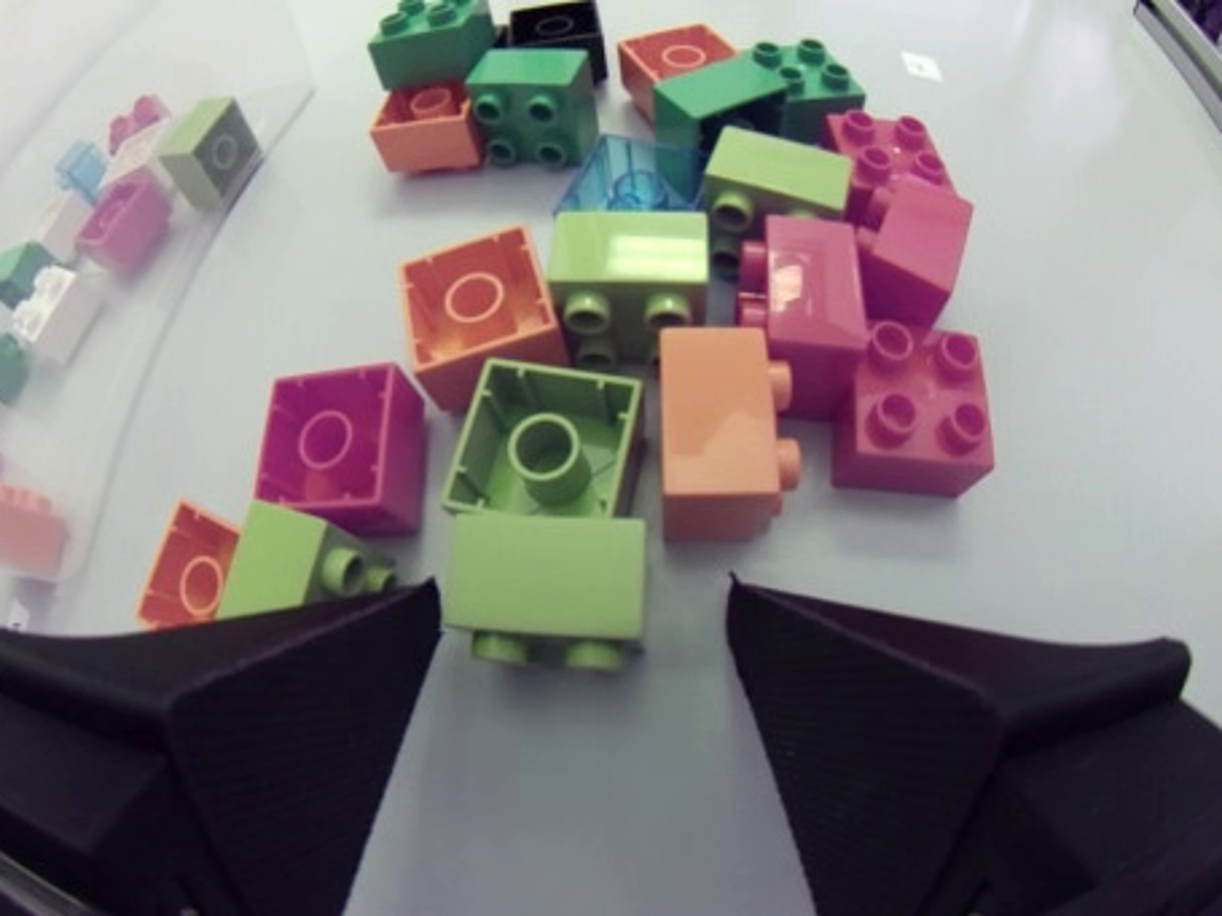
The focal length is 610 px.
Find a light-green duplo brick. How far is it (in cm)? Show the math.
Pixel: (549, 570)
Opposite edges: (444, 586), (642, 595)
Span in the image = √((642 - 444)² + (595 - 586)²) = 198 px
Real span ≈ 3.1 cm
Depth = focal length × real span / span in the image = 610 × 3.1 / 198 = 9.6 cm
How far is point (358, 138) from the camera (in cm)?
19.5
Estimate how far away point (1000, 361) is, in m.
0.13
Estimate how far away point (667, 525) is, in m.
0.11
